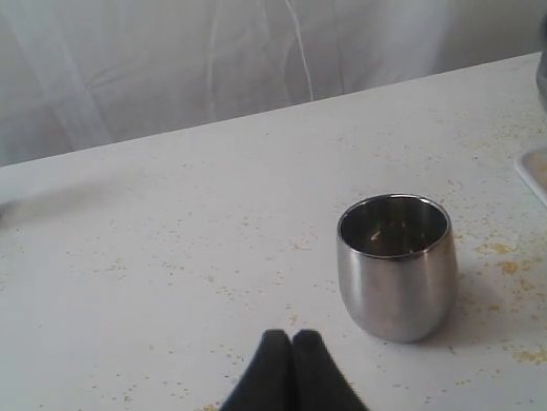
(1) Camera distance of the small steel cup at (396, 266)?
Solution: 282 mm
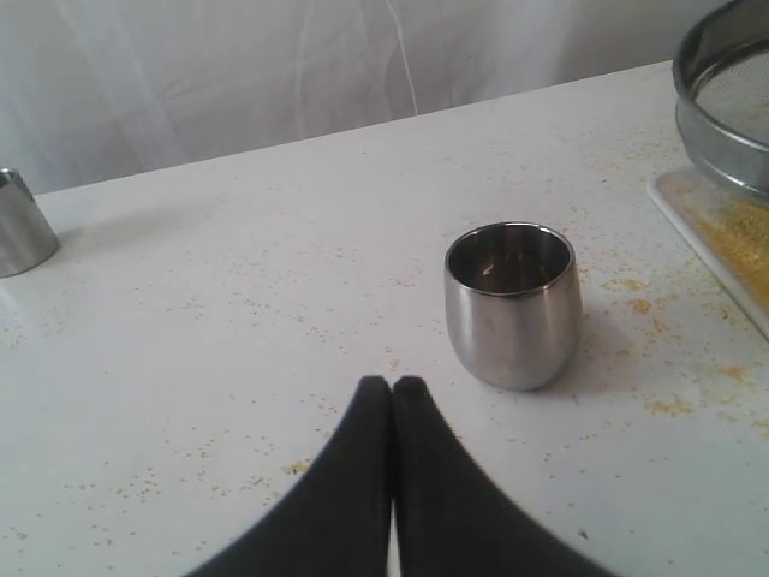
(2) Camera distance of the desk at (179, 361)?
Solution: 397 mm
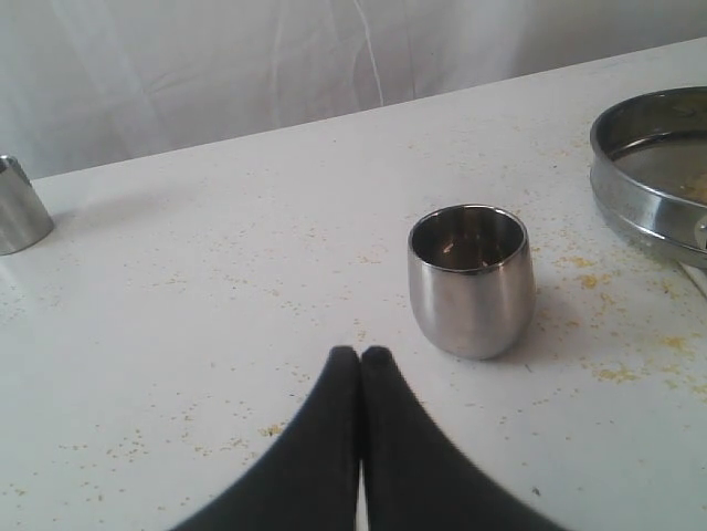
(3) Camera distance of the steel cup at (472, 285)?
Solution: 284 mm
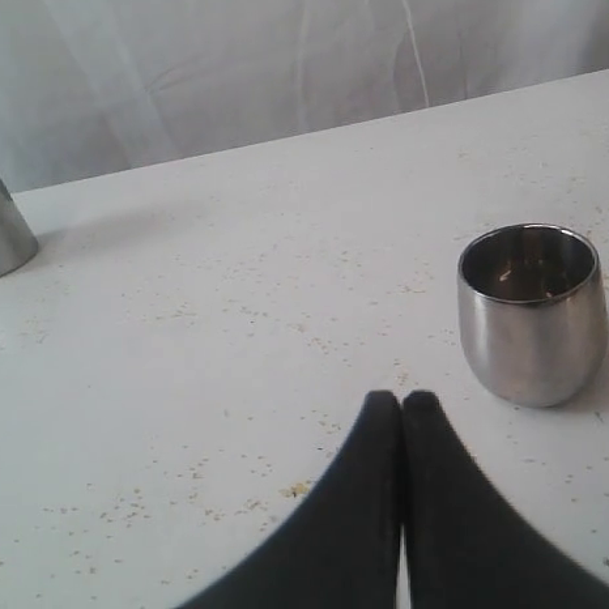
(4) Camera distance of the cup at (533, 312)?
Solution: 283 mm
